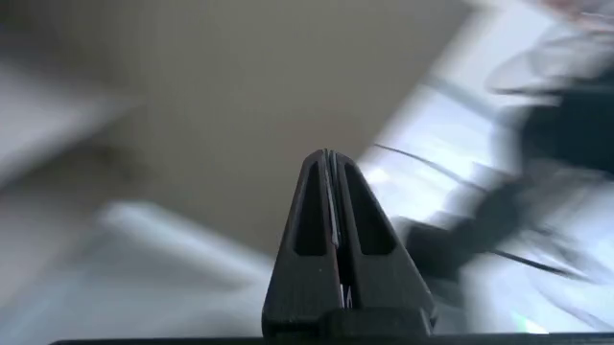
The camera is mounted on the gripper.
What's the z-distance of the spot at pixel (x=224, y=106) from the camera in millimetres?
495
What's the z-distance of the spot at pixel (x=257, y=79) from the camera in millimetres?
455
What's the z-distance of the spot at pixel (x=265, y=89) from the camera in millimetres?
463
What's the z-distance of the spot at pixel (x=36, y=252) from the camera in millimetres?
559
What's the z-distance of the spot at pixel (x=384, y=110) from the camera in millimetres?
456
